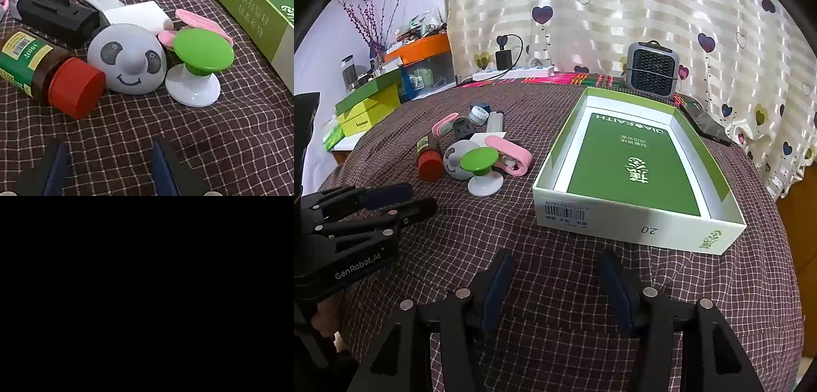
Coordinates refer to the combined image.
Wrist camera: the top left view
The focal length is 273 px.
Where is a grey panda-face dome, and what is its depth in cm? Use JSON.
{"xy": [128, 58], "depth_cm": 14.2}
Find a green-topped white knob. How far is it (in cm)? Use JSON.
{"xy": [198, 63], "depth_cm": 12.7}
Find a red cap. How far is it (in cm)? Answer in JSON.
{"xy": [76, 88], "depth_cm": 12.3}
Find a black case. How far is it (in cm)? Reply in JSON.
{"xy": [57, 15], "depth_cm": 17.6}
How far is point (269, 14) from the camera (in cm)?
15.2
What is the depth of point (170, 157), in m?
0.10
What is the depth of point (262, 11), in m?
0.16
